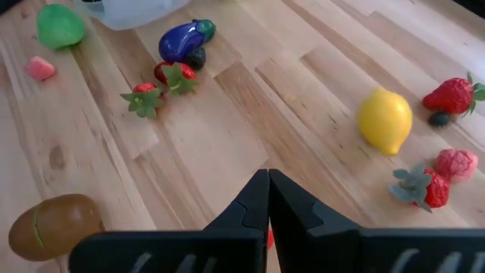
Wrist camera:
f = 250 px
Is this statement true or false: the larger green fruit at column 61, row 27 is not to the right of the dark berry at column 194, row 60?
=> true
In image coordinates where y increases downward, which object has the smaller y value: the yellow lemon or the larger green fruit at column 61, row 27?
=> the larger green fruit
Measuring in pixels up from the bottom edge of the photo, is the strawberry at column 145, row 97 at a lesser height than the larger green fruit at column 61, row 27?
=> yes
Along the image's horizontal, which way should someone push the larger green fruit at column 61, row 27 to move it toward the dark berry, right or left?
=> right
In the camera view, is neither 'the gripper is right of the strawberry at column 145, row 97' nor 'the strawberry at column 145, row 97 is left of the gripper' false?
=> yes
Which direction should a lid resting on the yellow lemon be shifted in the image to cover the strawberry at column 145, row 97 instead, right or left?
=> left
